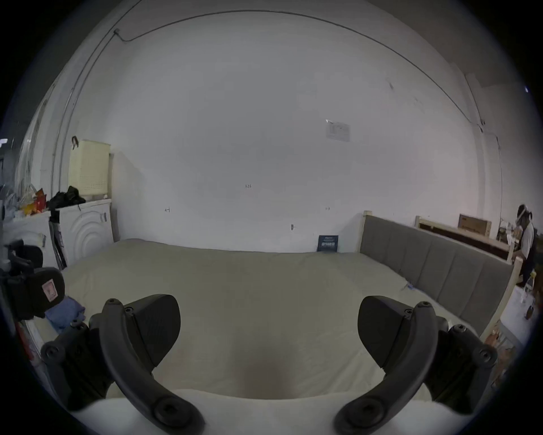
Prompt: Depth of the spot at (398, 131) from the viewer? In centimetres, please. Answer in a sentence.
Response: Measured from the camera, the spot at (398, 131) is 112.5 cm away.

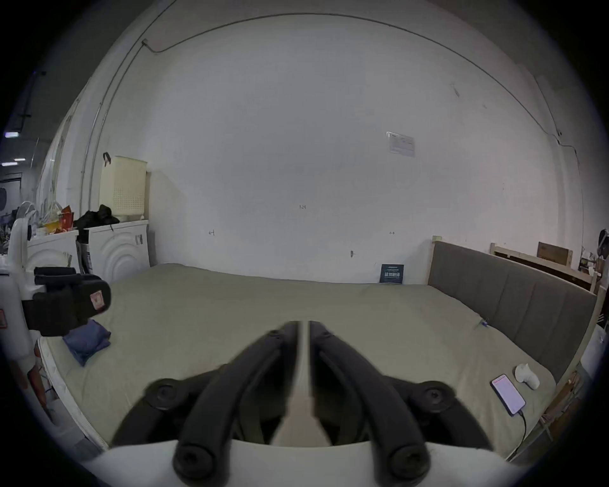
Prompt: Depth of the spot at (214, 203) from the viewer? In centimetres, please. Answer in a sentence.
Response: Measured from the camera, the spot at (214, 203) is 113.4 cm away.

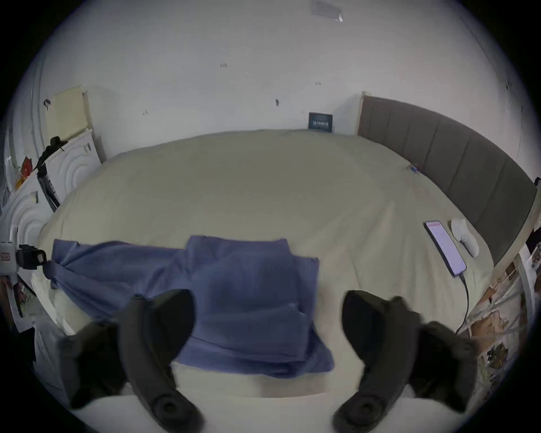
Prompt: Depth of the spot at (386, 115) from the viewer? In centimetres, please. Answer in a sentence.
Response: Measured from the camera, the spot at (386, 115) is 59.8 cm away.

